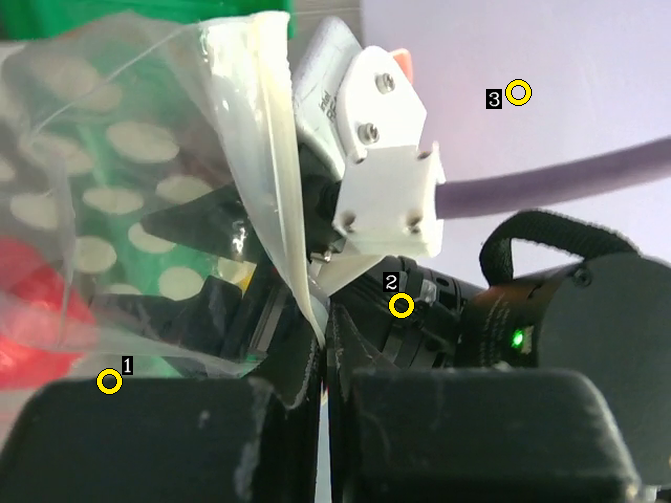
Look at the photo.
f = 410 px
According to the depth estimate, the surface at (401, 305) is 6.5 inches from the camera.
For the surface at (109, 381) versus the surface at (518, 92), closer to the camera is the surface at (109, 381).
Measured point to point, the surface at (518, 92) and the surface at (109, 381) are 29.2 inches apart.
